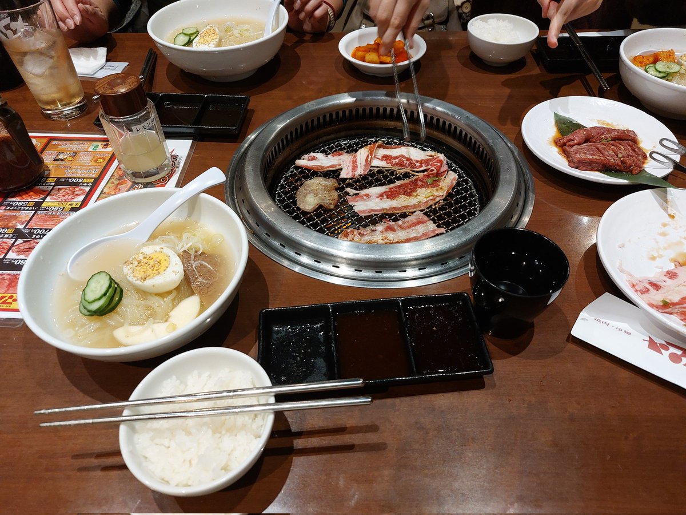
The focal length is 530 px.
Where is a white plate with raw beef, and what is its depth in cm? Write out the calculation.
Location: (591, 117)
Endpoints: (521, 126), (675, 139)
Span in pixels = √((675 - 521)² + (139 - 126)²) = 155 px
Physical span ≈ 18.7 cm
Depth = focal length · physical span / span in pixels = 530 · 18.7 / 155 = 63.9 cm
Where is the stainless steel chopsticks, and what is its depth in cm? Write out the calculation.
Location: (224, 412)
Endpoints: (43, 426), (370, 398)
Span in pixels = √((370 - 43)² + (426 - 398)²) = 328 px
Physical span ≈ 21.6 cm
Depth = focal length · physical span / span in pixels = 530 · 21.6 / 328 = 34.9 cm
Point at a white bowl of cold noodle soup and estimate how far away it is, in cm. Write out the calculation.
Location: (136, 305)
Endpoints: (21, 313), (246, 243)
Span in pixels = √((246 - 21)² + (313 - 243)²) = 236 px
Physical span ≈ 19.6 cm
Depth = focal length · physical span / span in pixels = 530 · 19.6 / 236 = 44.0 cm
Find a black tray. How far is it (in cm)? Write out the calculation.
Location: (374, 340)
Endpoints: (259, 344), (481, 337)
Span in pixels = √((481 - 259)² + (344 - 337)²) = 222 px
Physical span ≈ 18.3 cm
Depth = focal length · physical span / span in pixels = 530 · 18.3 / 222 = 43.7 cm
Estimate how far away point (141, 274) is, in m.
0.441
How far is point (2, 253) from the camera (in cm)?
52.2
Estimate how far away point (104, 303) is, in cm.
41.7
